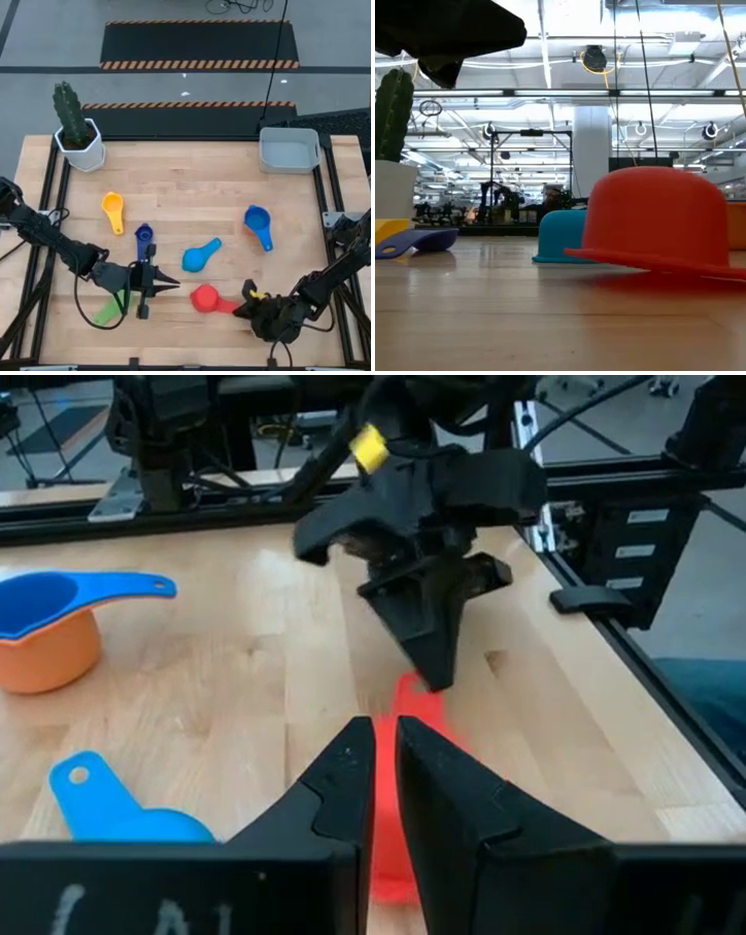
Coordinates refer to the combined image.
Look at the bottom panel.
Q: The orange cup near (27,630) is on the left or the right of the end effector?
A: left
